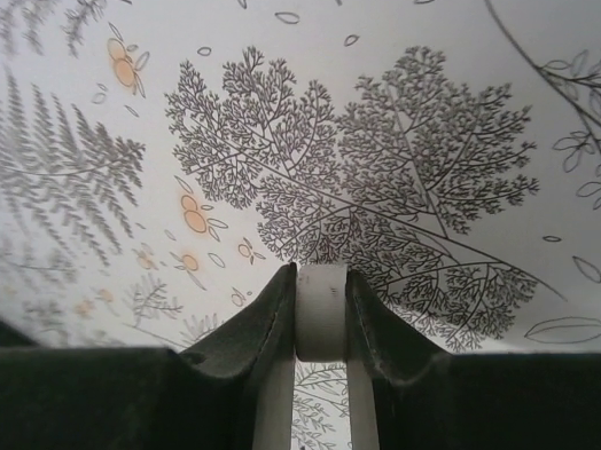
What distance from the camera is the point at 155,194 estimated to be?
0.188 meters

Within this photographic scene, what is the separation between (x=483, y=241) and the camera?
118 mm

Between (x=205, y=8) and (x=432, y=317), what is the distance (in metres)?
0.115

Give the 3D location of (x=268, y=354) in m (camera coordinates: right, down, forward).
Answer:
(-0.005, 0.023, 0.080)

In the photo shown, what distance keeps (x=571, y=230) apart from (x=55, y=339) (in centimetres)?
34.8

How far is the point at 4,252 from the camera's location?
0.311m

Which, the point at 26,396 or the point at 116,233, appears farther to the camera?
the point at 116,233

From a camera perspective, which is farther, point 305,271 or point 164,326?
point 164,326

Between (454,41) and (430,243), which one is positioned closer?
(454,41)

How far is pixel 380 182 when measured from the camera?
0.416 feet

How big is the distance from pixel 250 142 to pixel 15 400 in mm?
120

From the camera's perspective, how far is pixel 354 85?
117 mm

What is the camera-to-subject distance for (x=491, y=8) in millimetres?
92

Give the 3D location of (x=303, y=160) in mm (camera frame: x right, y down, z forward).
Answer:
(1, -20, 138)

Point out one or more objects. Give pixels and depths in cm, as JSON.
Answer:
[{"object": "white cap", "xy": [321, 325], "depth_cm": 13.1}]

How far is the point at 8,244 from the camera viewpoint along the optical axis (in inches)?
11.84

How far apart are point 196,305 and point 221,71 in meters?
0.112

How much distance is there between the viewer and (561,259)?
108 millimetres
